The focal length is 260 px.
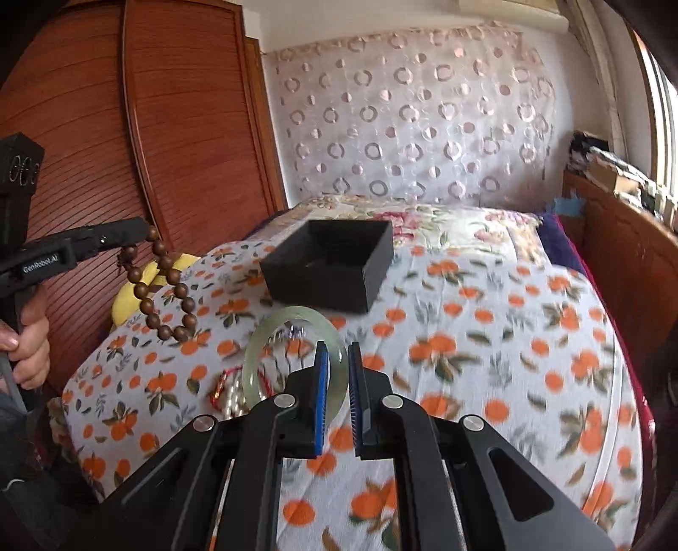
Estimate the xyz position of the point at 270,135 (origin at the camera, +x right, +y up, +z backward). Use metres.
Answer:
(-0.607, 1.359, -2.026)

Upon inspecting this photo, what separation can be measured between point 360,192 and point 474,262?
199.6cm

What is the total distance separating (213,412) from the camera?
19.4cm

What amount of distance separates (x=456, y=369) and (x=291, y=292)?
0.194 metres

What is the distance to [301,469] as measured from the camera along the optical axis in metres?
0.149

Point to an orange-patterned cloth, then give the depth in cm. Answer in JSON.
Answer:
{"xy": [487, 339], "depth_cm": 21.5}

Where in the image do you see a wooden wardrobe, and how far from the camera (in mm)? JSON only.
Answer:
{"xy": [170, 127], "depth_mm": 728}

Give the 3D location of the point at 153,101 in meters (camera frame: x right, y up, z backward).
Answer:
(-0.698, 0.697, -0.607)

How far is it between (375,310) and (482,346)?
119mm

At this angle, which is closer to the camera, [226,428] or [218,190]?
[226,428]

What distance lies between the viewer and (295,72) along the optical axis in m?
1.672

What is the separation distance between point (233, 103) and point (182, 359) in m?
1.291

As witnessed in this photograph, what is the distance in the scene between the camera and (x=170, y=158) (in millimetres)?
778

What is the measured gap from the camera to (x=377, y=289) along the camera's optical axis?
29.7cm

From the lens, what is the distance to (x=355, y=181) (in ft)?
6.948

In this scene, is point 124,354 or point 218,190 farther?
point 218,190

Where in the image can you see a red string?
(229, 390)

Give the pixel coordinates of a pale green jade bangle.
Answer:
(271, 335)

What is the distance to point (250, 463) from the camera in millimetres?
53

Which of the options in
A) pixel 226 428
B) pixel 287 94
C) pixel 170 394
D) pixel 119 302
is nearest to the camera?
pixel 226 428

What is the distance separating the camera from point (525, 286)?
0.263m
